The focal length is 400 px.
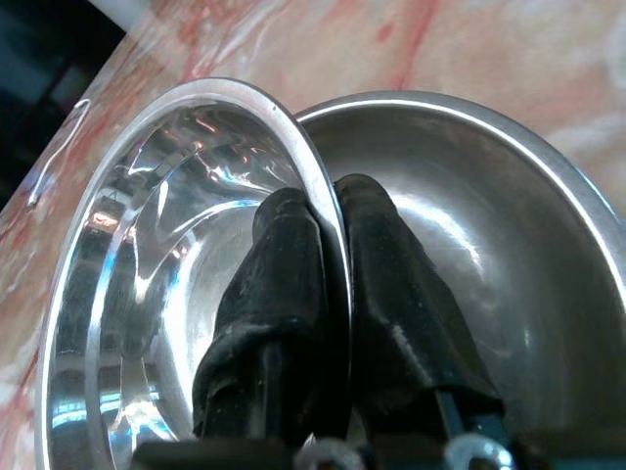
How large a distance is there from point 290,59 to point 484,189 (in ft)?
0.648

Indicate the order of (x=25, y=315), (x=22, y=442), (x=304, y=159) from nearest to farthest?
(x=304, y=159)
(x=22, y=442)
(x=25, y=315)

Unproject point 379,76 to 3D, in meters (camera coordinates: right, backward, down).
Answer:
(0.034, -0.202, -0.078)

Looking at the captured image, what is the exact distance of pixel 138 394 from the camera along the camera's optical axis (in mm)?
156

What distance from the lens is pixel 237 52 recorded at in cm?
34.5

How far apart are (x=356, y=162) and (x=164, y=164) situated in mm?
72

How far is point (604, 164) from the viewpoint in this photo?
4.21 inches

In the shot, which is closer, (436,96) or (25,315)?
(436,96)

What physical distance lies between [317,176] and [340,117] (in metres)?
0.072

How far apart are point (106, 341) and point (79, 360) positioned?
1.1 centimetres

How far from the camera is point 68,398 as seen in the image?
148mm

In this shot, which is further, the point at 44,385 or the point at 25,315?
the point at 25,315

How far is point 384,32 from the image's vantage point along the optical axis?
0.215 m

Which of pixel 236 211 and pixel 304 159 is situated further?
pixel 236 211

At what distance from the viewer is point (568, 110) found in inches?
4.97

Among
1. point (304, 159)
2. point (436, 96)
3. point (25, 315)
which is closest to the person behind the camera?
point (304, 159)

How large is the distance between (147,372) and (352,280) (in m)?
0.130

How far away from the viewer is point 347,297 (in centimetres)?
6.7

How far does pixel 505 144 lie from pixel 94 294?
15.9 cm

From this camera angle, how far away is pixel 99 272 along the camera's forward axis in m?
0.161

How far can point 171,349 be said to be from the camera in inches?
6.24

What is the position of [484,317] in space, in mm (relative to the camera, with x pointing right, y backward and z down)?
(49, -113, 25)

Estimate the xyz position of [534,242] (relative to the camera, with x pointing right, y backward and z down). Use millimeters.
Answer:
(59, -104, 3)
